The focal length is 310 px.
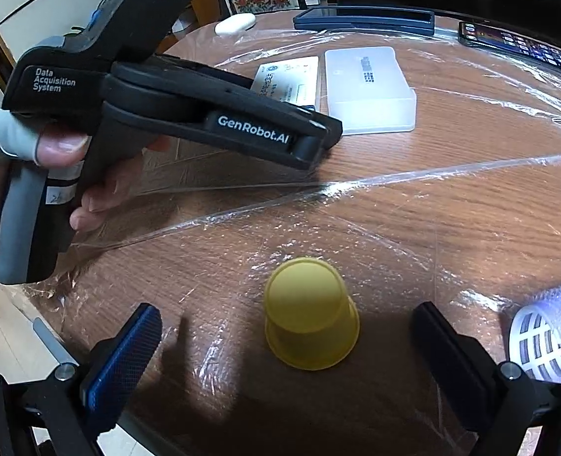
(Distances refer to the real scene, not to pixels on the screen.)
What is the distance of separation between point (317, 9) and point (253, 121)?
0.295 m

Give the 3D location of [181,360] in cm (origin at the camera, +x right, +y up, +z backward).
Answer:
(-4.5, -6.0, -12.4)

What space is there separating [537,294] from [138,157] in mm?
195

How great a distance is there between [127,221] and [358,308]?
0.150m

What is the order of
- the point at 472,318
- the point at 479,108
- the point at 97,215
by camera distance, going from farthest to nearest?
the point at 479,108 → the point at 97,215 → the point at 472,318

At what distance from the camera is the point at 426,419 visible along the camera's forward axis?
8.8 cm

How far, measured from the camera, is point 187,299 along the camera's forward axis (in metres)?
0.141

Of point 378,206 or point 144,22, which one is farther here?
point 378,206

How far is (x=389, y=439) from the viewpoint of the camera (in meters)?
0.087

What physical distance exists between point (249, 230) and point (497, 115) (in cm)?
18.3

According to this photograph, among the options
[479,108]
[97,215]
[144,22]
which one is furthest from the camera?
[479,108]

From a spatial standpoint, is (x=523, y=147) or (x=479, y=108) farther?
(x=479, y=108)

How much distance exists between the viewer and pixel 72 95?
77mm

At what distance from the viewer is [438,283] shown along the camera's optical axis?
116 mm

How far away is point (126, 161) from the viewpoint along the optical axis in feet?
0.411

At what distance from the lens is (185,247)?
0.521 feet

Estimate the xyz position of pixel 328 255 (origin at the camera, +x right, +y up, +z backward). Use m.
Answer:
(0.022, -0.012, -0.137)

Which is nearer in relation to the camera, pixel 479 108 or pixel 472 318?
pixel 472 318

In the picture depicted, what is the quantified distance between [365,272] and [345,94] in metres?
0.104

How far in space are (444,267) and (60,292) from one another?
0.226 metres

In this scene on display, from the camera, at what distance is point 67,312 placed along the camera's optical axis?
0.153m

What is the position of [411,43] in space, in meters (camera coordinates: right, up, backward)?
(0.125, 0.176, -0.234)

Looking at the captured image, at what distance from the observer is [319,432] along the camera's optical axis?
0.096 m
